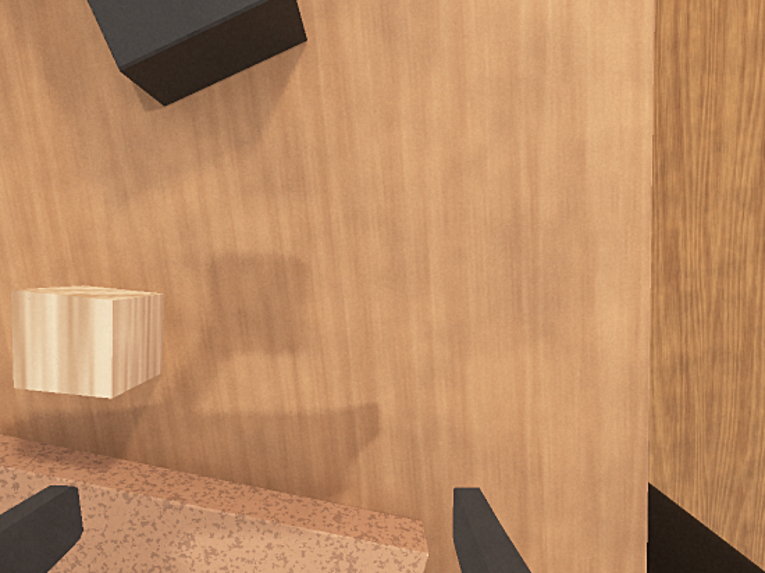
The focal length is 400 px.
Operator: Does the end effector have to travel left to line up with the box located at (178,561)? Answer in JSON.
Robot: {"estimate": true}
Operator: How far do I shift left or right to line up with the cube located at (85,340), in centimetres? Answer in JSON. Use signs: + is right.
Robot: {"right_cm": -8.0}
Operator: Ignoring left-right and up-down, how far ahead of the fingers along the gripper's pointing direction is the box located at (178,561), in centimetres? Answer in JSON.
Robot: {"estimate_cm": 6.4}
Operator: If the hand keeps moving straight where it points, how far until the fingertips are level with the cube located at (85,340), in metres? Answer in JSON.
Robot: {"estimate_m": 0.051}
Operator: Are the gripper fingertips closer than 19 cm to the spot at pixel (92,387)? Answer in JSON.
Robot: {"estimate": true}
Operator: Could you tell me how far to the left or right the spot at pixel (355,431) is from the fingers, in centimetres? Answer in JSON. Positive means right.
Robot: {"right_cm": 1.9}
